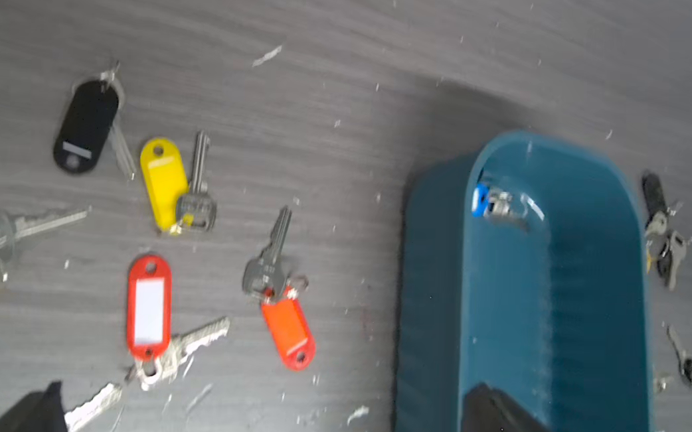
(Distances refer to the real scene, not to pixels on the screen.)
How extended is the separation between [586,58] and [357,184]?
28.2cm

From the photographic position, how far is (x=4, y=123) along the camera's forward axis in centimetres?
18.4

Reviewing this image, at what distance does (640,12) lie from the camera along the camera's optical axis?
20.07 inches

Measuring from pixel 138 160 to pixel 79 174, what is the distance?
0.031m

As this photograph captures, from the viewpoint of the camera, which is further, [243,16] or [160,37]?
[243,16]

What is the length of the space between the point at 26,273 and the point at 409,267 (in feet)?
0.728

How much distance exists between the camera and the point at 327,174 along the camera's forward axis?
28.8 centimetres

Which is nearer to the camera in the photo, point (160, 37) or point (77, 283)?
point (77, 283)

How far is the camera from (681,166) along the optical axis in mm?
527

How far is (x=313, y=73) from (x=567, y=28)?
27.5cm

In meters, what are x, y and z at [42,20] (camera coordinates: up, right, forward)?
(0.093, -0.154, 0.193)

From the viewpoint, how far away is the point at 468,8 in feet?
1.207

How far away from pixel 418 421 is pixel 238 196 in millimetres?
159

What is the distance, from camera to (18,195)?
187 millimetres

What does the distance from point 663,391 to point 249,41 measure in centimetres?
46.1

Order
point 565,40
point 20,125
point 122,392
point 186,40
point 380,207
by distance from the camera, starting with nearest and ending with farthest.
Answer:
point 20,125, point 122,392, point 186,40, point 380,207, point 565,40

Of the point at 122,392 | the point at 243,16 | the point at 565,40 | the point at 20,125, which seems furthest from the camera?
the point at 565,40

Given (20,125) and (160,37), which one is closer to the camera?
(20,125)

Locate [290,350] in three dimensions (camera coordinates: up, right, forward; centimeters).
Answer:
(-7.2, -3.4, 26.6)

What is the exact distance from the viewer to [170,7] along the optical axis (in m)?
0.232

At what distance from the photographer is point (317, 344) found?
0.280m

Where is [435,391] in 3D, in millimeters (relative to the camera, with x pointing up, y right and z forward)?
(-88, 45, 269)

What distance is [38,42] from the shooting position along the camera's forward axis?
0.192 metres
